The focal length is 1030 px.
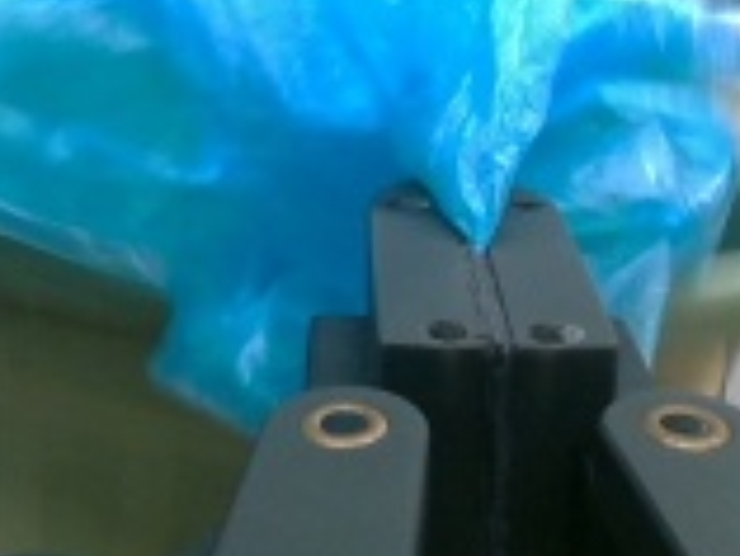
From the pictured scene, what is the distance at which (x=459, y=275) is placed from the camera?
9.2 centimetres

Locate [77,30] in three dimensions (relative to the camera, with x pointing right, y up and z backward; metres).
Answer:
(-0.034, 0.029, -0.118)

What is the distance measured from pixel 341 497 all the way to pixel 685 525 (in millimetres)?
21

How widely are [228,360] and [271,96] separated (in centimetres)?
3.0

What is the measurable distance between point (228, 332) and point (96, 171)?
2.4 centimetres

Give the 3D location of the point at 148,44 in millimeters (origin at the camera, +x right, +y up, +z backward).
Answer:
(-26, 27, -117)

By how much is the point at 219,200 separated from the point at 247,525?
0.199 feet

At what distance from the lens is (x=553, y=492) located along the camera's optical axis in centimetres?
8.2

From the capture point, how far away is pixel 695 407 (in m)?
0.077

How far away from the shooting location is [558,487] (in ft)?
0.269

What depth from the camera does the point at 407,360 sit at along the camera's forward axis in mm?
80

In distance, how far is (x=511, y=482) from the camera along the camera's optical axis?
0.269 feet

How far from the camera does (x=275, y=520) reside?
6.3cm

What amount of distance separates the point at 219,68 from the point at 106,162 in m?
0.018

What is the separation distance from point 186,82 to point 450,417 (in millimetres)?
55

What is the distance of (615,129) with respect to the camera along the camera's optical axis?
13.2cm

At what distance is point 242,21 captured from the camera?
4.41 inches

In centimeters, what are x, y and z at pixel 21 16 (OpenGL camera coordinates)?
(-4.1, 3.1, -11.9)
